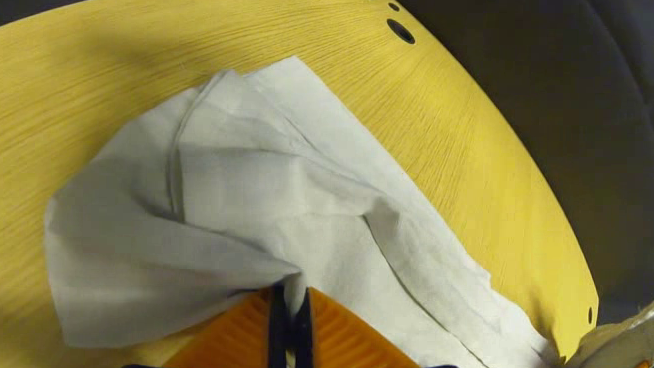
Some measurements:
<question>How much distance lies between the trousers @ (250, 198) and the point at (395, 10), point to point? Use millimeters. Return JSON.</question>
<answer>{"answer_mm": 501}</answer>
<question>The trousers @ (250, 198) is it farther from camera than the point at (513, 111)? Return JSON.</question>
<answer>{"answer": false}</answer>
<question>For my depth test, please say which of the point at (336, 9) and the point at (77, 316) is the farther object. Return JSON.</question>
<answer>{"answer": "point at (336, 9)"}</answer>
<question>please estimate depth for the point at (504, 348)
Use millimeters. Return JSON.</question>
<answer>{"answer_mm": 244}</answer>
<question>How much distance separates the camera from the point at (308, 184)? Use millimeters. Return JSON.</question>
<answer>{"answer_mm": 169}</answer>
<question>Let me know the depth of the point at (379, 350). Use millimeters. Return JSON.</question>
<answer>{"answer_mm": 90}</answer>
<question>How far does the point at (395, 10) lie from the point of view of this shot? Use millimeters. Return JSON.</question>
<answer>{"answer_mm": 472}</answer>
